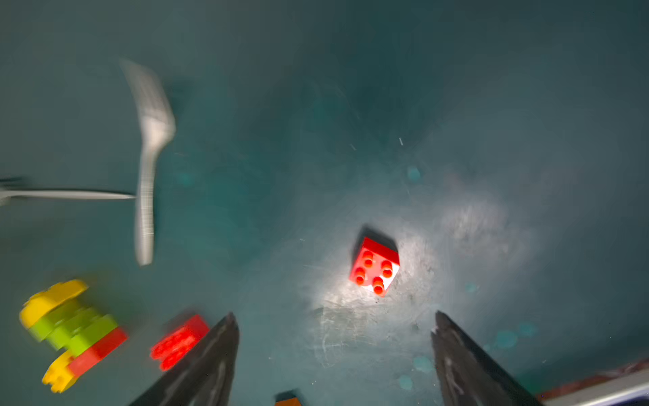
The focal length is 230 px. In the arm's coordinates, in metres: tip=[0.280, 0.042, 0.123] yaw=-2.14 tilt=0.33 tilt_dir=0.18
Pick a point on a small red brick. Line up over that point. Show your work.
Small red brick: at (375, 266)
Spot straight below the gripper: (359, 234)
Error right in the image: about 0.016 m
Error up in the image: about -0.019 m
Image right, in the arm's axes = (cos(yaw), sin(yaw)) = (cos(-2.14), sin(-2.14)) = (-0.539, -0.842)
Image up, in the arm's axes = (-sin(yaw), cos(yaw)) = (0.842, -0.539)
Move = error right * image right + error up * image up = 0.016 * (-0.539, -0.842) + (-0.019) * (0.842, -0.539) = (-0.025, -0.003) m
Target = tip + move = (0.280, 0.042) + (-0.025, -0.003) = (0.255, 0.039) m
Length of the move = sqrt((-0.025)^2 + (-0.003)^2) = 0.025 m
Already lined up (within 0.02 m)? 0.025 >= 0.02, so no
